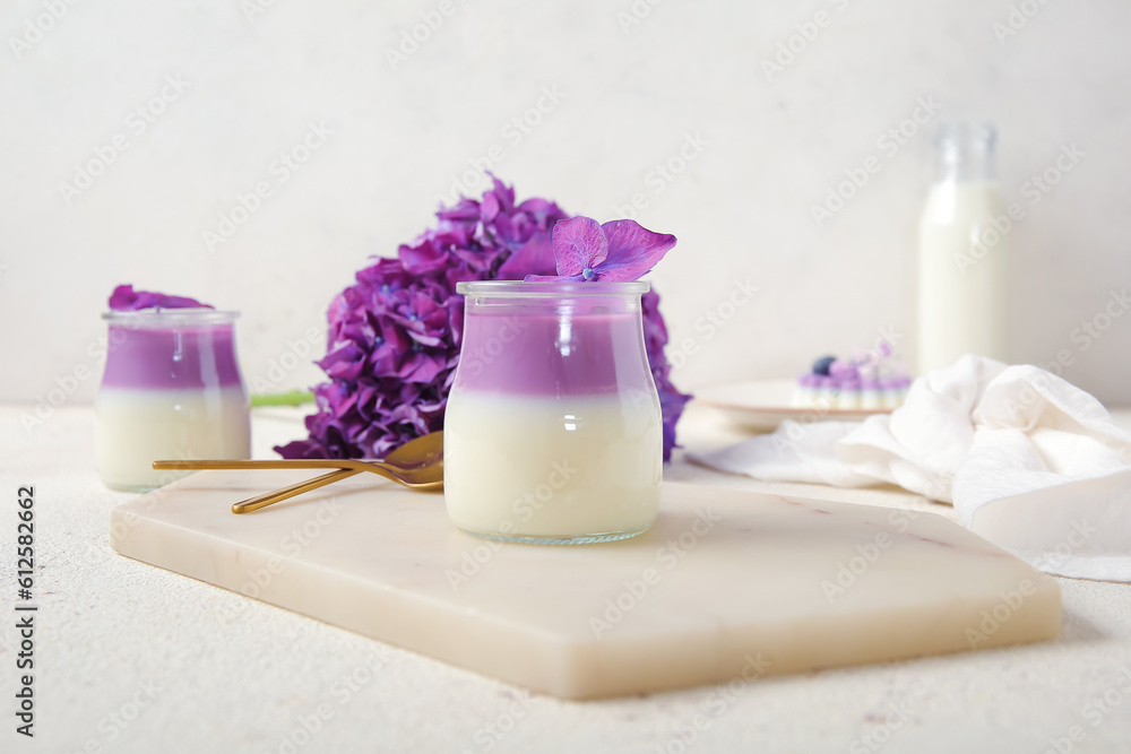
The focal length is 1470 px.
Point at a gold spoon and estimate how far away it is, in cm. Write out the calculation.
Pixel: (395, 468)
Opposite edges: (155, 468), (442, 464)
Span in pixels = sqrt((442 - 155)^2 + (468 - 464)^2) = 287 px
Actual span ≈ 11.0 cm
Distance from the camera = focal length * actual span / span in pixels = 1470 * 11.0 / 287 = 56.3 cm
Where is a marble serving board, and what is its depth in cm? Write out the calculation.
Pixel: (606, 591)
Opposite edges: (118, 551), (1054, 612)
Span in pixels = sqrt((1054 - 118)^2 + (612 - 551)^2) = 938 px
Actual span ≈ 28.7 cm
Distance from the camera = focal length * actual span / span in pixels = 1470 * 28.7 / 938 = 45.0 cm
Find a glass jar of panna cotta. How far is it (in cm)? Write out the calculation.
Pixel: (552, 415)
Opposite edges: (552, 284), (554, 544)
Span in pixels = sqrt((554 - 552)^2 + (544 - 284)^2) = 260 px
Actual span ≈ 8.5 cm
Distance from the camera = focal length * actual span / span in pixels = 1470 * 8.5 / 260 = 48.1 cm
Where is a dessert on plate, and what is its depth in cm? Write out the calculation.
Pixel: (854, 382)
Opposite edges: (793, 391), (907, 375)
Span in pixels = sqrt((907 - 793)^2 + (391 - 375)^2) = 115 px
Actual span ≈ 6.3 cm
Distance from the camera = focal length * actual span / span in pixels = 1470 * 6.3 / 115 = 80.5 cm
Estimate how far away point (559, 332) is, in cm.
47.6
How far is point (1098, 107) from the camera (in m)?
0.902
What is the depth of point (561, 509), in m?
0.474
